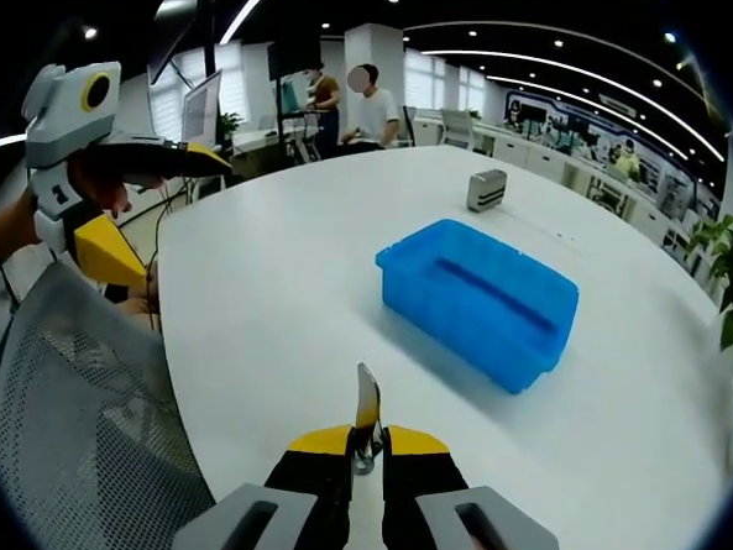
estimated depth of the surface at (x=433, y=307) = 199 mm
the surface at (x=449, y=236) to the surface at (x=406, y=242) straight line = 72 mm
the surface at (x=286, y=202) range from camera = 482 mm
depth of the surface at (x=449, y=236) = 285 mm
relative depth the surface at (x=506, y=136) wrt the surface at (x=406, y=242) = 1787 mm
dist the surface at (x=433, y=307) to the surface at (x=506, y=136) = 2647 mm
